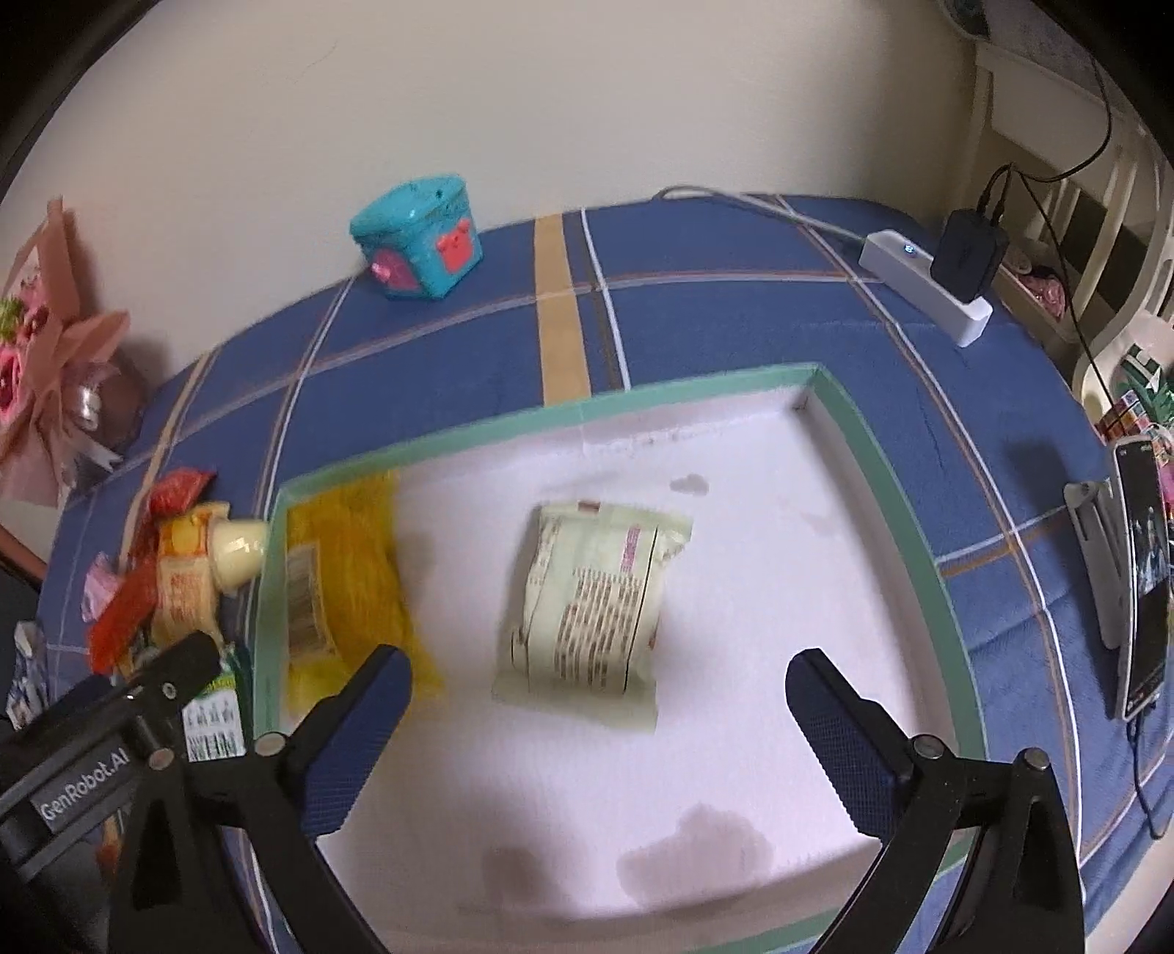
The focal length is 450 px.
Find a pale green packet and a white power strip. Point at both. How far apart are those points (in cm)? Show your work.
Pale green packet: pixel (595, 602), depth ≈ 16.3 cm
White power strip: pixel (929, 287), depth ≈ 23.5 cm
Gap in the image plane ≈ 32.1 cm
Depth gap = 23.5 - 16.3 = 7.2 cm
Straight-line distance = √(gap in the image plane² + depth gap²) = √(32.1² + 7.2²) = 32.9 cm
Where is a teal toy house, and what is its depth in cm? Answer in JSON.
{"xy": [419, 239], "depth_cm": 26.2}
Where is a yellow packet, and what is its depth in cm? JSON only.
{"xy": [345, 580], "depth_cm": 15.7}
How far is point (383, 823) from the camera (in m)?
0.14
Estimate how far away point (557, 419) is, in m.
0.20
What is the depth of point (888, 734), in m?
0.06
